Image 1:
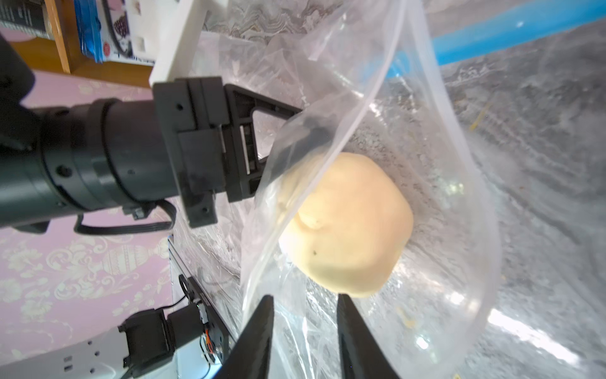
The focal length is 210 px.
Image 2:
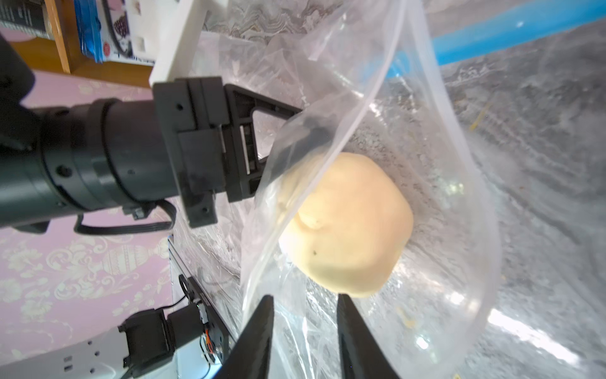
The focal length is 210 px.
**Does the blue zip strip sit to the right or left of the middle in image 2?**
right

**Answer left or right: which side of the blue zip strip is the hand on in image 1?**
left

